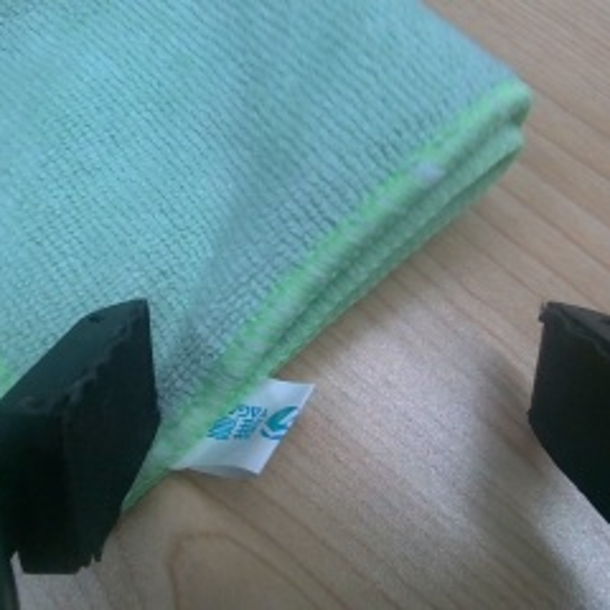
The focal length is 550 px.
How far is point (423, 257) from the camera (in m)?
0.122
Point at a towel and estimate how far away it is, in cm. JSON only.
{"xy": [204, 158], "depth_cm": 10.2}
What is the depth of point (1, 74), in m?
0.115
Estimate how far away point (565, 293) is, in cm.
11.8
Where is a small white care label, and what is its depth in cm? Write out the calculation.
Location: (232, 451)
Opposite edges: (212, 473), (296, 385)
Apparent size = √((296 − 212)² + (473 − 385)²) = 122 px
True size ≈ 2.2 cm
Depth = focal length × true size ÷ apparent size = 550 × 2.2 ÷ 122 = 9.9 cm
